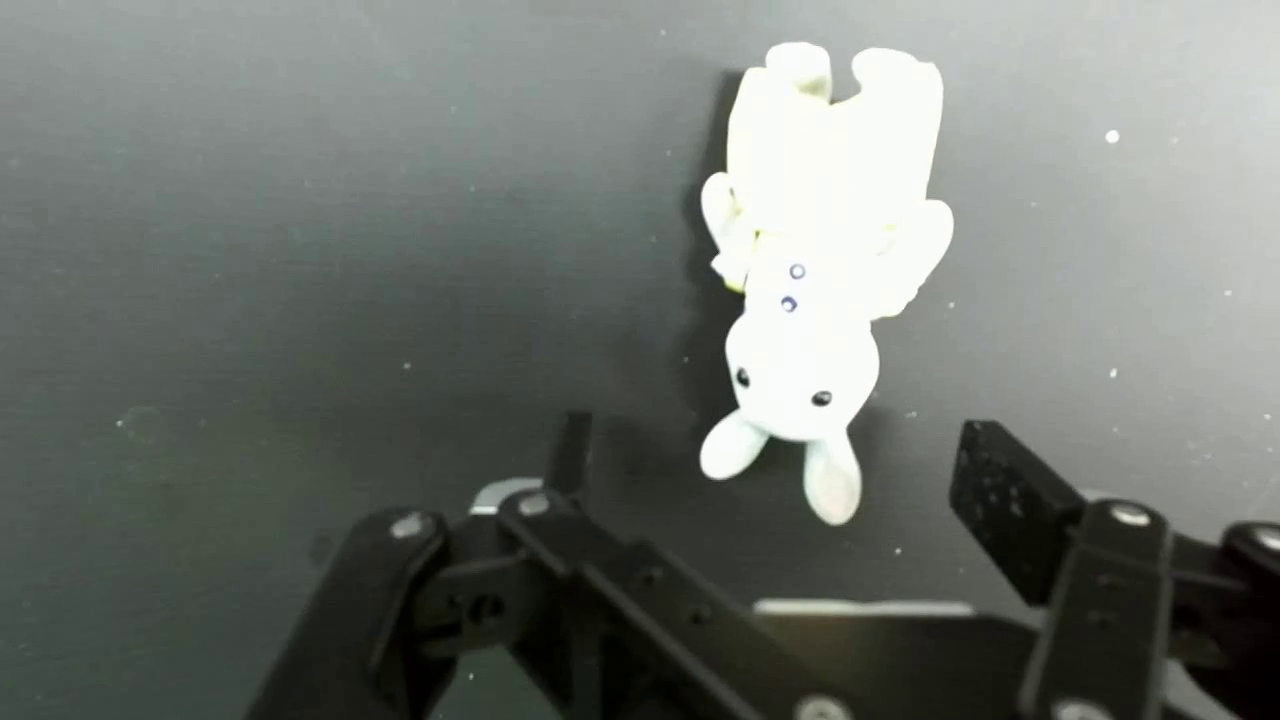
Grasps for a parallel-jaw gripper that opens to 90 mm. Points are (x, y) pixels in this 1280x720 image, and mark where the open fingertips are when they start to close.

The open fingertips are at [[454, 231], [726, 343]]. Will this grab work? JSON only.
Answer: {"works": false, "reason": "finger_hits_object"}

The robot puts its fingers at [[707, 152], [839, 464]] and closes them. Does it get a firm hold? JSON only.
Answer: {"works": false, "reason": "slips"}

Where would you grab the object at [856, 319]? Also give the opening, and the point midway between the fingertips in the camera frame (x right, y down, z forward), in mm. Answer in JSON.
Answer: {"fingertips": [[652, 293], [900, 341]], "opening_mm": 61, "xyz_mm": [31, -11, 170]}

